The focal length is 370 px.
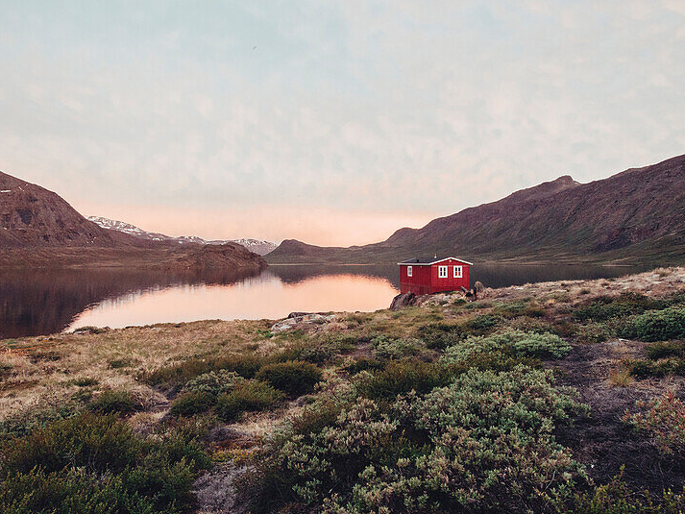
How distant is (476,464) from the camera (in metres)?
4.13

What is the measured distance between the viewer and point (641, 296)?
49.1ft

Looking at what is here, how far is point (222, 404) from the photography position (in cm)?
773

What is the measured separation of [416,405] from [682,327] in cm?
812

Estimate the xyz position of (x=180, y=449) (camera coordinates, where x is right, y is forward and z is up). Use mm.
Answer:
(-2466, 5178, -2897)

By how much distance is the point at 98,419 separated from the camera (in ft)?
18.0

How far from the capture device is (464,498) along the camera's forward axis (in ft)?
12.1

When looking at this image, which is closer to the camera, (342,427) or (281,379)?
(342,427)

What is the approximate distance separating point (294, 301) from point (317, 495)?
5828cm

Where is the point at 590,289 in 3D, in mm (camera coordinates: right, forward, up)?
(12853, 21715, -1874)

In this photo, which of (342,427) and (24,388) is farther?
(24,388)

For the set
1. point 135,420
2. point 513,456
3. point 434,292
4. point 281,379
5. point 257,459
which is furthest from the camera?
point 434,292

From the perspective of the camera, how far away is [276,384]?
30.2 ft

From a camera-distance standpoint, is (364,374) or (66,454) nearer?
(66,454)

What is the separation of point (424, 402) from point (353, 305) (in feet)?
163

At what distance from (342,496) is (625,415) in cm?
375

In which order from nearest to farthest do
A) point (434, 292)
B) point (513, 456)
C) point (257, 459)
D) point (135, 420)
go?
point (513, 456)
point (257, 459)
point (135, 420)
point (434, 292)

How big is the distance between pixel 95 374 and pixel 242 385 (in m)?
7.05

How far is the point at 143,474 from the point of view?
4.21 metres

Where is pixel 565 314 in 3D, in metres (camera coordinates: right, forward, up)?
(7.90, 14.73, -2.20)

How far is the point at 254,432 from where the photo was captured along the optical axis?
6732mm

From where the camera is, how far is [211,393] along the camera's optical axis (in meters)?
8.58

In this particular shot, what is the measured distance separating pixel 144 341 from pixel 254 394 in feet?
57.1
